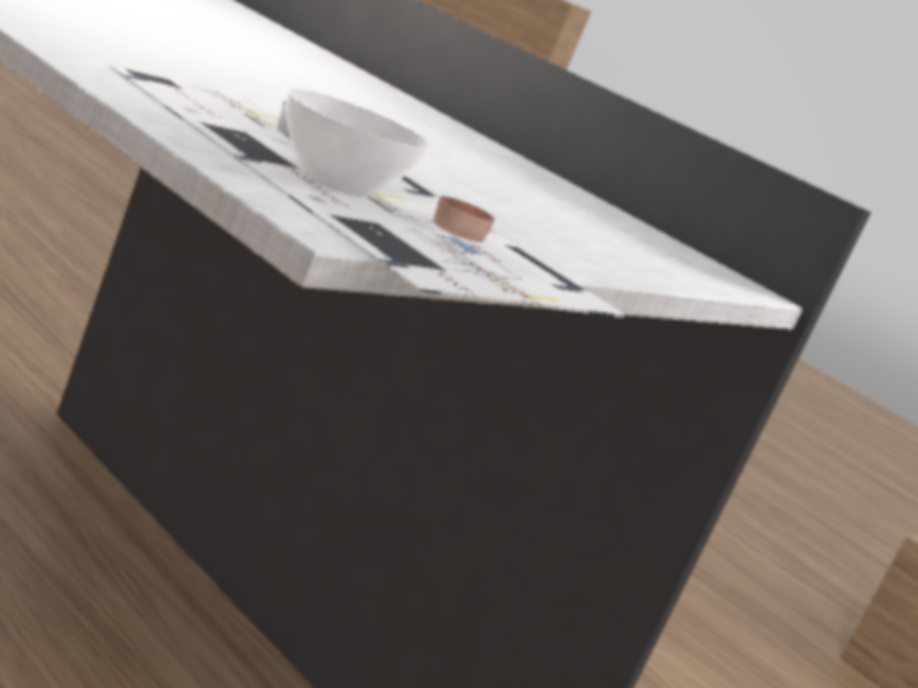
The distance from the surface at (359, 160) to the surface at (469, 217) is 4.4 inches.
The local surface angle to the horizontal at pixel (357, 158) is 63 deg.
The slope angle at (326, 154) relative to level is 58 deg.
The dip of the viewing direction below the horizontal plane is 16 deg.
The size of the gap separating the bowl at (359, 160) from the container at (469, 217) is 1.4 inches.
